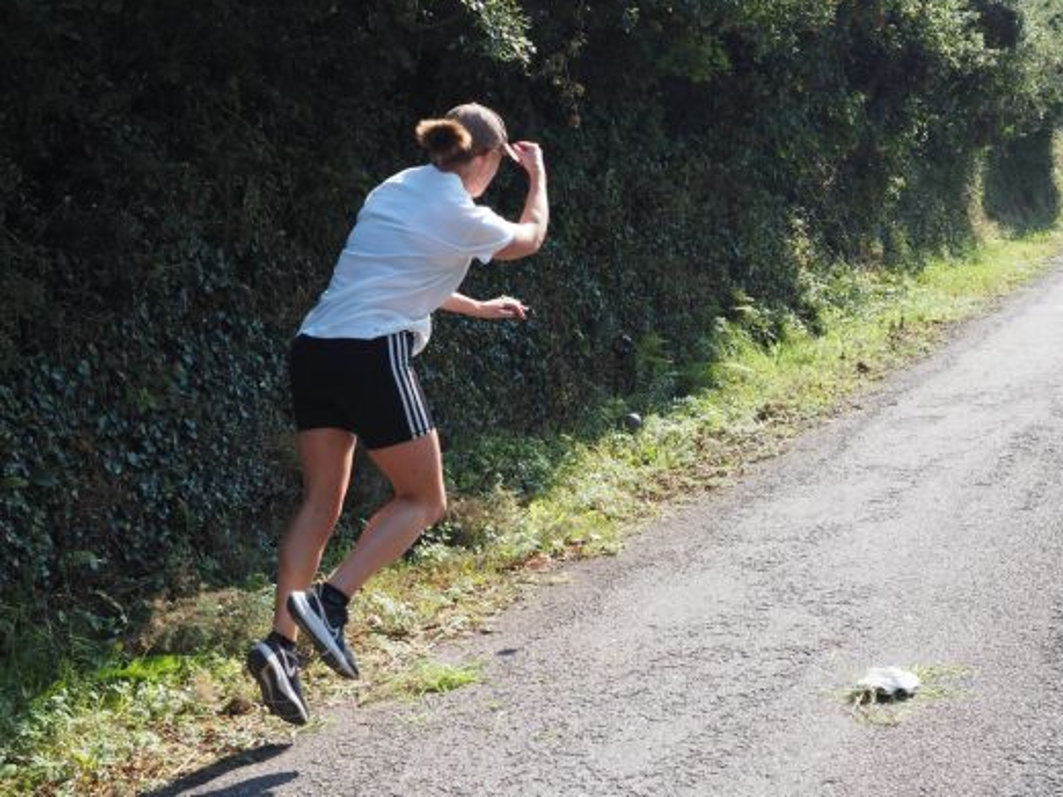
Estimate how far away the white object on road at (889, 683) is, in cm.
565.6
